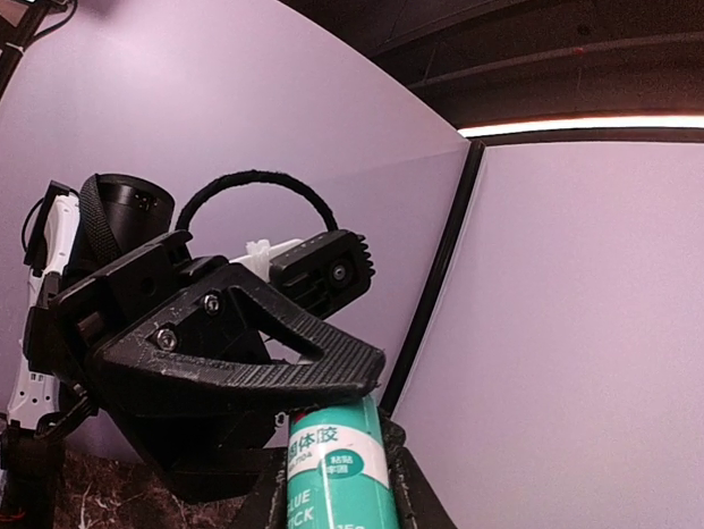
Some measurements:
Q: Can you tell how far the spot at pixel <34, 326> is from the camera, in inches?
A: About 7.2 in
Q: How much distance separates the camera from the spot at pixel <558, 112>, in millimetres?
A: About 2294 mm
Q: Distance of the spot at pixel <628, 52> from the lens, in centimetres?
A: About 180.9 cm
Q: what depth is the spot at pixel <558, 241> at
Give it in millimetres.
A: About 742 mm
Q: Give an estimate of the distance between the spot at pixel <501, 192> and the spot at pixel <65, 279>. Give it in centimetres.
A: About 91.7 cm
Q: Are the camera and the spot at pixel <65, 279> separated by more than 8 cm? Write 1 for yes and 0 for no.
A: 1
